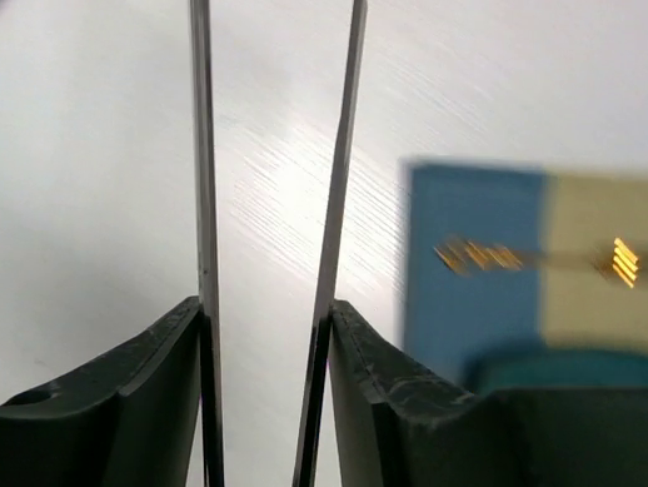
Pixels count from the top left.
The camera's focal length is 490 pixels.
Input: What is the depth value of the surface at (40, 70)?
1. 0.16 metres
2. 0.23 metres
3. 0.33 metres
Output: 3
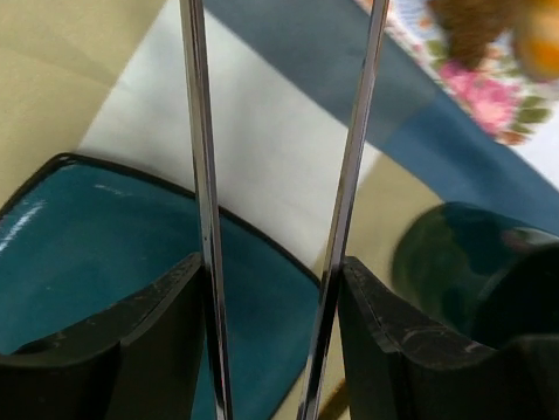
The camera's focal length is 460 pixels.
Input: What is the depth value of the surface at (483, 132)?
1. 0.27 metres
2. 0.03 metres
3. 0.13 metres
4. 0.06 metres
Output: 1
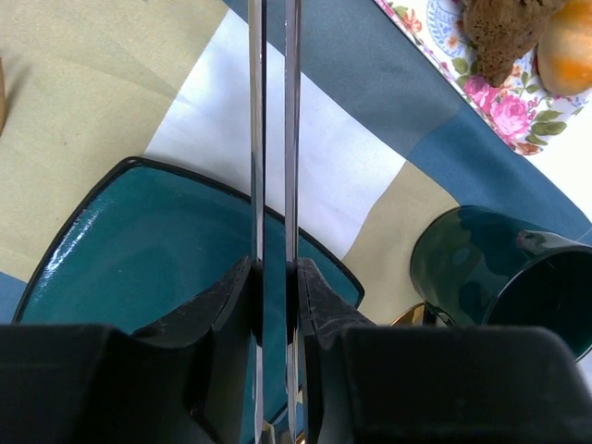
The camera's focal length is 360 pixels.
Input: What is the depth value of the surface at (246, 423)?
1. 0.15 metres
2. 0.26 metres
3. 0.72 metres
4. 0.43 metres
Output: 2
